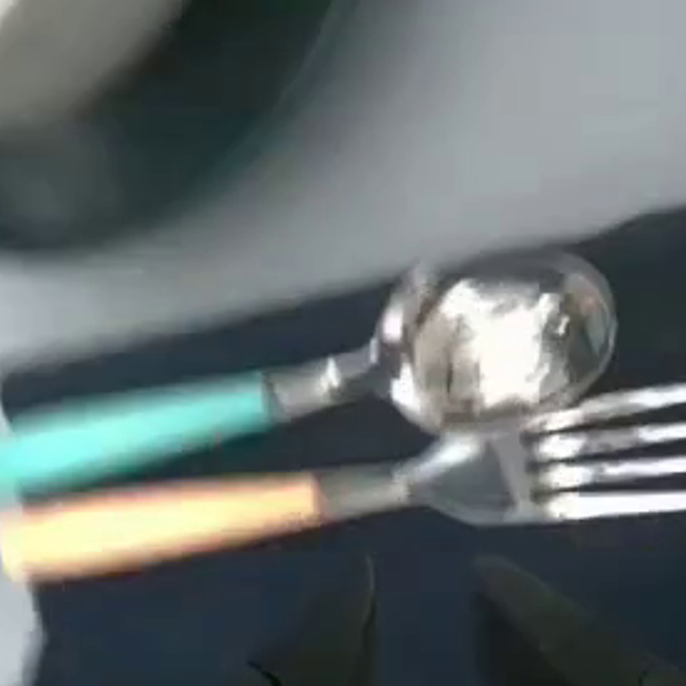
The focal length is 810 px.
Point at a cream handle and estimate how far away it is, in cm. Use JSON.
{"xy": [128, 528], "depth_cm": 21.4}
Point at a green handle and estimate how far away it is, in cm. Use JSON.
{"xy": [83, 443], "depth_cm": 22.1}
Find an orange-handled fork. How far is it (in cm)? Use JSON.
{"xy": [508, 478], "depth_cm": 16.8}
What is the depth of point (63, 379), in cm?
23.4
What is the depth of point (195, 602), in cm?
20.8
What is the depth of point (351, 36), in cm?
18.9
